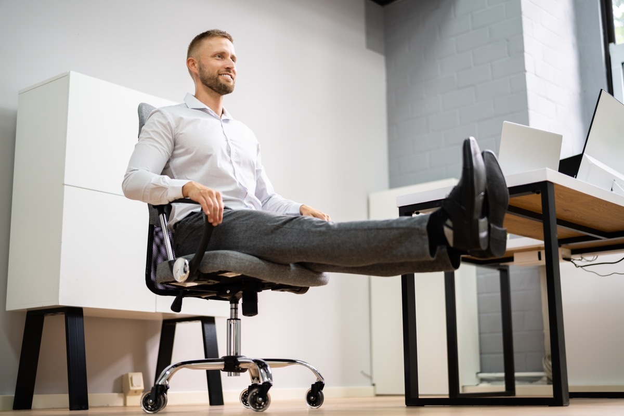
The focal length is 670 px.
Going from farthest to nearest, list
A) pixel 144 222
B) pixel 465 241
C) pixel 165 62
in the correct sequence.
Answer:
pixel 165 62 > pixel 144 222 > pixel 465 241

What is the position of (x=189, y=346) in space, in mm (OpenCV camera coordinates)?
(-637, 715, 3490)

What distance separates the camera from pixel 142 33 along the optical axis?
3.58m

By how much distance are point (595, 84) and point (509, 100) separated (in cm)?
72

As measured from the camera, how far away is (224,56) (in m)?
2.51

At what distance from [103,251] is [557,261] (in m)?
1.76

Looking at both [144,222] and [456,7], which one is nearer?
[144,222]

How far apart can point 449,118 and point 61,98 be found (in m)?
2.71

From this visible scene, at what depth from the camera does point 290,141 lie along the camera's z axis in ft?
13.9

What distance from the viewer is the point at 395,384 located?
4.20 metres

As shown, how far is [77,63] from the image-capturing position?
3.25m

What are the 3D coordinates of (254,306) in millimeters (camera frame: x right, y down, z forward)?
(-182, 312, 2137)

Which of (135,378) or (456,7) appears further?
(456,7)

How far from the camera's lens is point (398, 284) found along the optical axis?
4289mm

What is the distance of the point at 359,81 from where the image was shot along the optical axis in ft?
15.9

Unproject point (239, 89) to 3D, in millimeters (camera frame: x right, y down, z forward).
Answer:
(-429, -699, 3982)

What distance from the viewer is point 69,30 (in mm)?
3252

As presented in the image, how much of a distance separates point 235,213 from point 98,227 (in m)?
1.03

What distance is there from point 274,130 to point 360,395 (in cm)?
176

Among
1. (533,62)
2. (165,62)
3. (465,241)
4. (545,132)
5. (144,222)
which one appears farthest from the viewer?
(533,62)

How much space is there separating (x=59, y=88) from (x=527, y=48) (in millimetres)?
2899

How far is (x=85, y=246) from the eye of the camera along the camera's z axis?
271 centimetres
